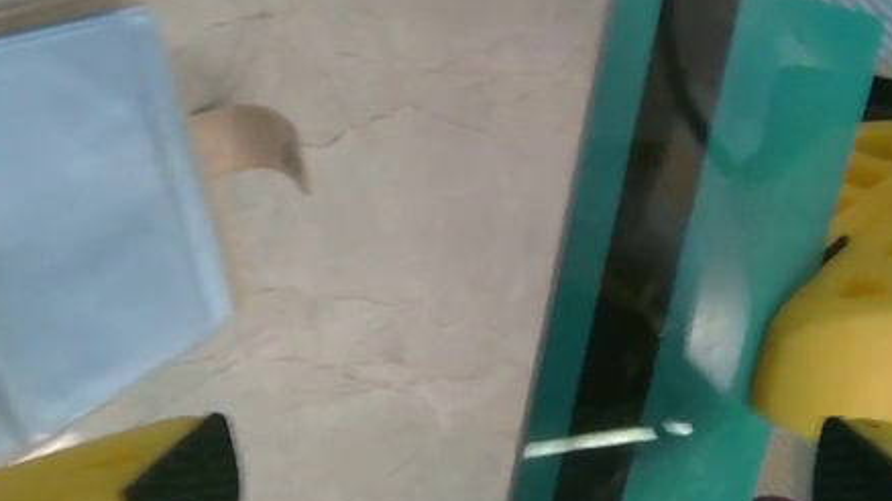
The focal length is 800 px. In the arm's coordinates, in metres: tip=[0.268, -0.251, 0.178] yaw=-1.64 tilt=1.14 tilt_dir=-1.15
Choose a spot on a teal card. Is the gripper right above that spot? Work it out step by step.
Teal card: at (673, 339)
Going straight down, the gripper lands at: (524, 460)
Error right in the image ≈ 0.001 m
Error up in the image ≈ 0.015 m
Image right, in the arm's axes = (cos(yaw), sin(yaw)) = (cos(-1.64), sin(-1.64)) = (-0.069, -0.998)
Image up, in the arm's axes = (-sin(yaw), cos(yaw)) = (0.998, -0.069)
Move = error right × image right + error up × image up = 0.001 × (-0.069, -0.998) + 0.015 × (0.998, -0.069) = (0.015, -0.002) m
Target = tip + move = (0.268, -0.251) + (0.015, -0.002) = (0.283, -0.253) m
Length of the move = √(0.015² + (-0.002)²) = 0.015 m
Lined up (within 0.02 m)? 0.015 < 0.02, so yes
